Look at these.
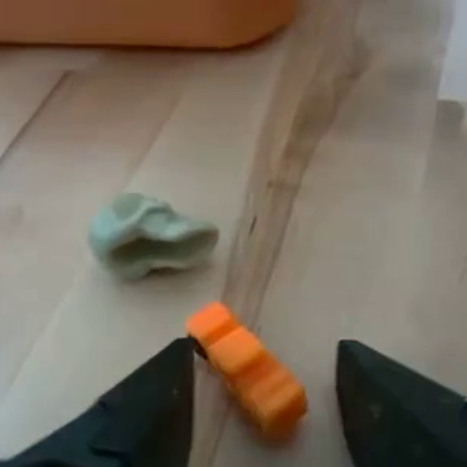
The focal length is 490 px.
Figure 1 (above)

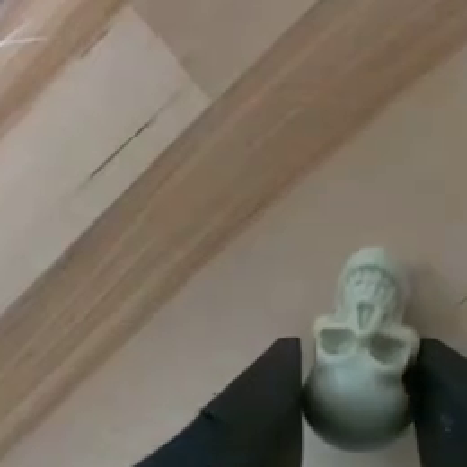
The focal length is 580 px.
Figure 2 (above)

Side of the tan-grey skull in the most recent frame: right.
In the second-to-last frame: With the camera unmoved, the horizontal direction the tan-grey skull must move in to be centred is right.
